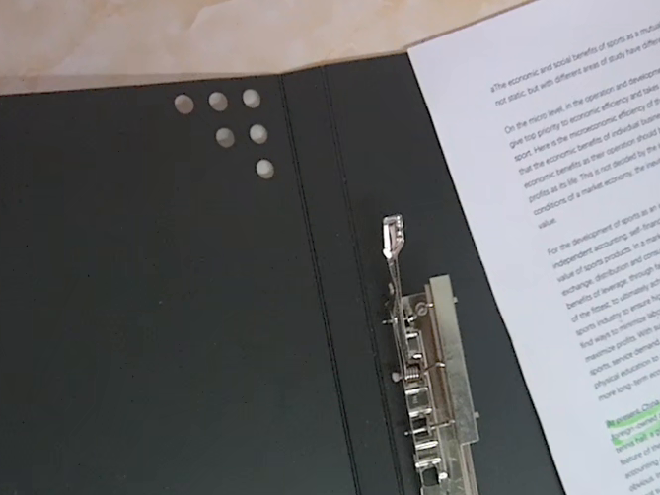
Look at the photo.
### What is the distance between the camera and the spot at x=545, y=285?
Approximately 31.4 cm.

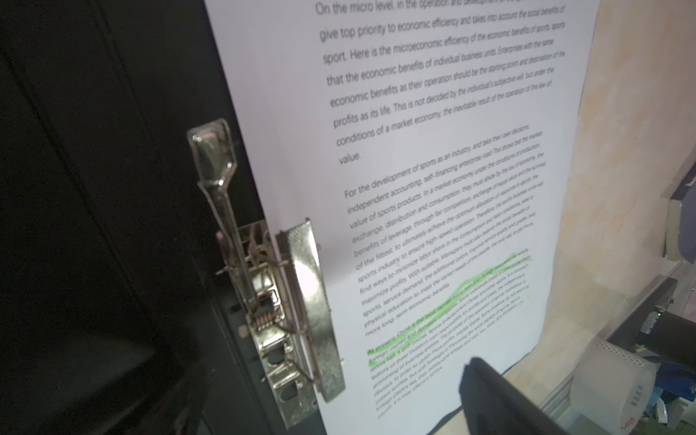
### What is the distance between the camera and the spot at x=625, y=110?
Approximately 21.7 cm.

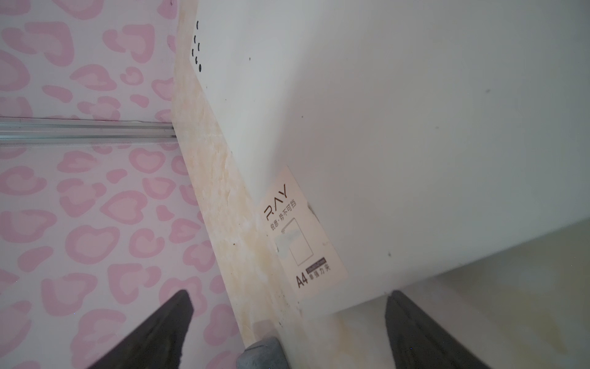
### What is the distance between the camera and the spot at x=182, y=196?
Approximately 48.6 cm.

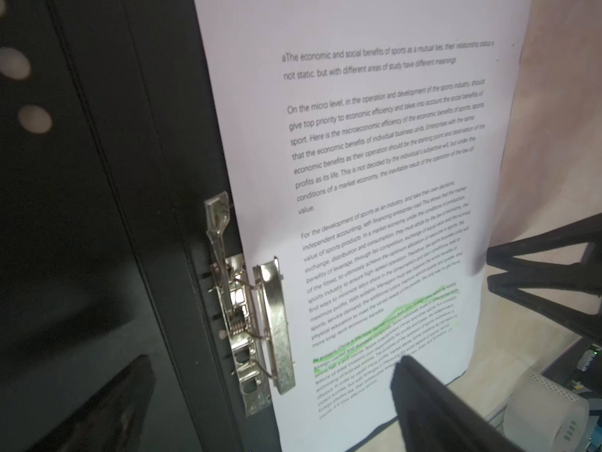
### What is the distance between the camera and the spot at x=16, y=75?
Approximately 6.7 cm.

